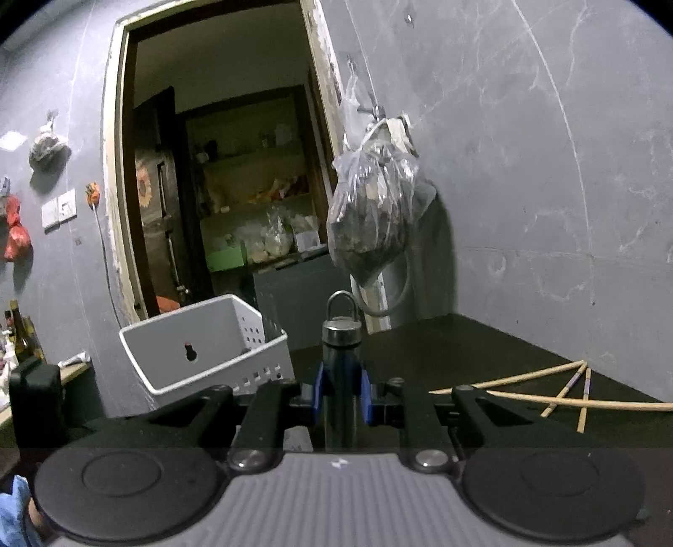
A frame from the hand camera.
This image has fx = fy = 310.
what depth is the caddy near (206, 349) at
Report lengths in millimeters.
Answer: 271 mm
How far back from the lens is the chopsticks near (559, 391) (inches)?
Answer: 11.2 in
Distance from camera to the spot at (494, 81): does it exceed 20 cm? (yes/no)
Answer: Yes
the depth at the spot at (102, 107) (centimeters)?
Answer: 67.8 cm
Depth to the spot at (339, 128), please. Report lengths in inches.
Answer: 32.8 in
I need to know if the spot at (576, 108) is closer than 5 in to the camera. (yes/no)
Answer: No
